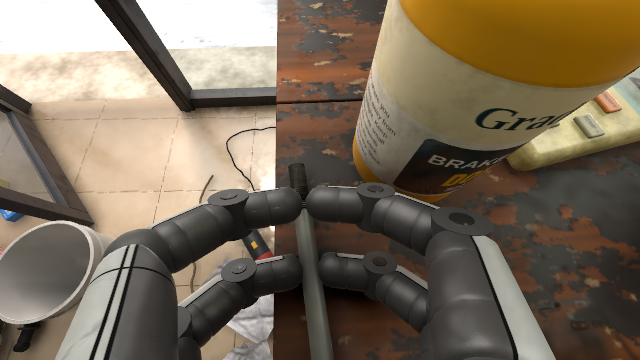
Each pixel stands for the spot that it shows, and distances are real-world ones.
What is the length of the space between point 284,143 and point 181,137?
3.402 feet

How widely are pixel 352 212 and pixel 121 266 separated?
0.073 metres

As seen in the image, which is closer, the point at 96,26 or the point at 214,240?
the point at 214,240

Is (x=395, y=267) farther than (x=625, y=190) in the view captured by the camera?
No

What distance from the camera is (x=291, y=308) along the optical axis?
0.409 ft

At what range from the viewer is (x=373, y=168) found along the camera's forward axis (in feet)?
0.415

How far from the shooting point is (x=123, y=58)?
3.919 feet

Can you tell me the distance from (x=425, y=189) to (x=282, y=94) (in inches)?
4.56

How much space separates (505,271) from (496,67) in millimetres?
47

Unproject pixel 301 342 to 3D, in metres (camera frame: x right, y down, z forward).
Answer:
(-0.009, 0.078, 0.119)

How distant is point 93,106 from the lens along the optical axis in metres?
1.083

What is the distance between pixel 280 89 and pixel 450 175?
12.8 cm

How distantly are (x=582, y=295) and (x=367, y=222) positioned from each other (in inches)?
4.97

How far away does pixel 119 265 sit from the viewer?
0.199 feet

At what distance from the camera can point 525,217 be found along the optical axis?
144 millimetres

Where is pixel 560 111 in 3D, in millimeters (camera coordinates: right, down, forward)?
(63, -18, 65)

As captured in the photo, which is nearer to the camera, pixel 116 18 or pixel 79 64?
pixel 116 18

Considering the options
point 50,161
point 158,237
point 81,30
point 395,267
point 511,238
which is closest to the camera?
point 158,237

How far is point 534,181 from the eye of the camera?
0.153m

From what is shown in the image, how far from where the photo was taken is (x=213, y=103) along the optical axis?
1063mm

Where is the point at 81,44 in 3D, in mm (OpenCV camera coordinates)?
(-1228, -698, 1288)

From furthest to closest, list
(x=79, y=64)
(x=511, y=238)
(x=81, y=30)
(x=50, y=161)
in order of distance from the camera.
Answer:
(x=81, y=30) > (x=79, y=64) > (x=50, y=161) > (x=511, y=238)

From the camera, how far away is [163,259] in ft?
0.242
